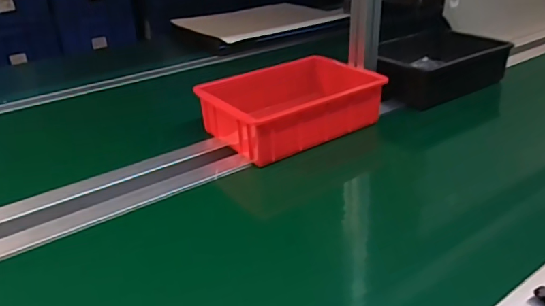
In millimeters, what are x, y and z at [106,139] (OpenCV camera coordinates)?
(-608, -51, 1711)

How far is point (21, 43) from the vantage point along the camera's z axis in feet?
7.402

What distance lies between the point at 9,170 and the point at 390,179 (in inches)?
48.82

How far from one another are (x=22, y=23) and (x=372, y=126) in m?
2.010

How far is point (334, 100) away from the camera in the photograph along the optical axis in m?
0.766

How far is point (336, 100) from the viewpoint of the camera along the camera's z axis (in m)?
0.770

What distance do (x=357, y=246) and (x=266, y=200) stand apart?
0.416 meters

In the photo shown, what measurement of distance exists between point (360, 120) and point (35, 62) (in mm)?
2034

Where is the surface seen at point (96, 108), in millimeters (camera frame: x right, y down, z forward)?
(-637, -162, 1690)

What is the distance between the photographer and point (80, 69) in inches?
97.70

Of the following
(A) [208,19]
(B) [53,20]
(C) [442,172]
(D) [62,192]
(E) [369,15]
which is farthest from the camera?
(B) [53,20]

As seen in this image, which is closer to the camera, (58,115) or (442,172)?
(442,172)

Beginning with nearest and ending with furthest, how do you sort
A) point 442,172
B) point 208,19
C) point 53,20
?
1. point 442,172
2. point 208,19
3. point 53,20

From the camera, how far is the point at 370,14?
0.861m

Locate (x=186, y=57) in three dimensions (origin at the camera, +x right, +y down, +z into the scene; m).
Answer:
(-0.294, -0.326, 1.591)

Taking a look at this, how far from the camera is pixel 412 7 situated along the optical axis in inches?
71.44

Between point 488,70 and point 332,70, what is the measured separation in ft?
1.225

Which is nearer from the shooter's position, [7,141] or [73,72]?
[7,141]

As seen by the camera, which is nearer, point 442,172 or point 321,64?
point 321,64

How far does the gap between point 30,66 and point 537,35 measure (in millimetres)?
2380

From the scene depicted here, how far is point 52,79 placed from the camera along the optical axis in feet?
7.827

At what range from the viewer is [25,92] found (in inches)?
91.67

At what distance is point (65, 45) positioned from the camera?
2.382m
